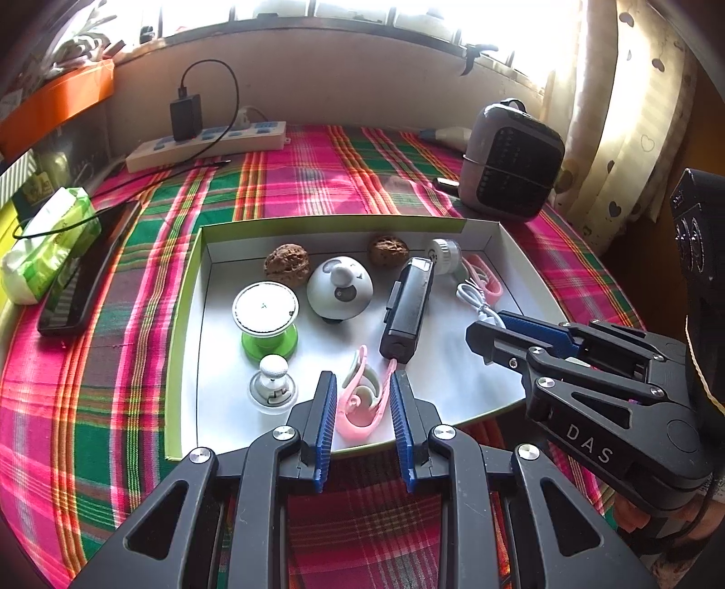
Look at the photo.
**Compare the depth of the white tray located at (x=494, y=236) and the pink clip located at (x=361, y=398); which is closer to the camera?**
the pink clip

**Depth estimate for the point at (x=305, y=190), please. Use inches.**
10.4 in

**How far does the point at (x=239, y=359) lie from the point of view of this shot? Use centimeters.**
14.6 cm

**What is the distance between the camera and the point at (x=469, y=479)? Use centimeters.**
5.8 cm

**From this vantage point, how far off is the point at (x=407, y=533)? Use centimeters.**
10.4 cm

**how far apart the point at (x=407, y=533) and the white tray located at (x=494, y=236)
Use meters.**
0.235 m

